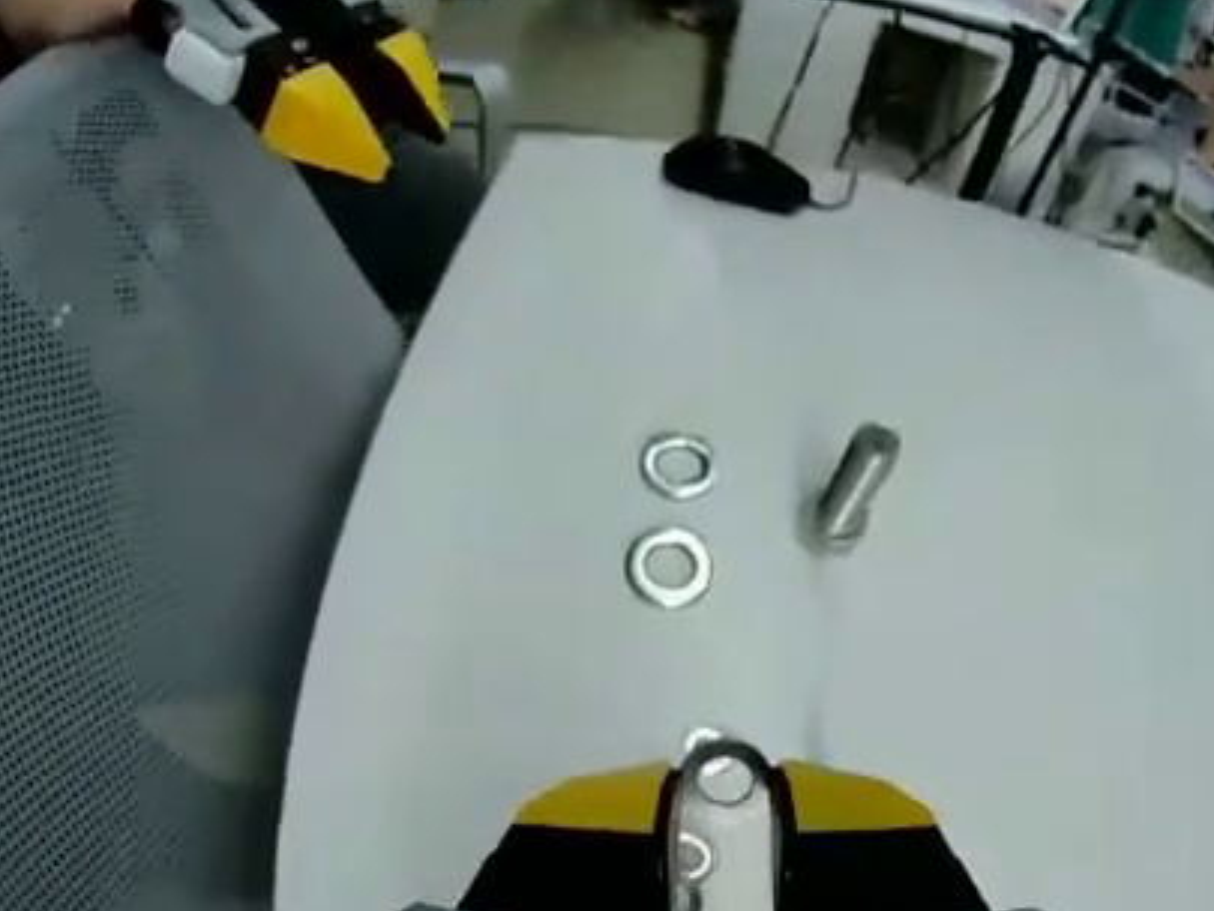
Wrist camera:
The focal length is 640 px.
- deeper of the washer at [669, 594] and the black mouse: the black mouse
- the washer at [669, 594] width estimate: 3.5 cm
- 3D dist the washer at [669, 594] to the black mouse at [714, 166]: 31.9 cm
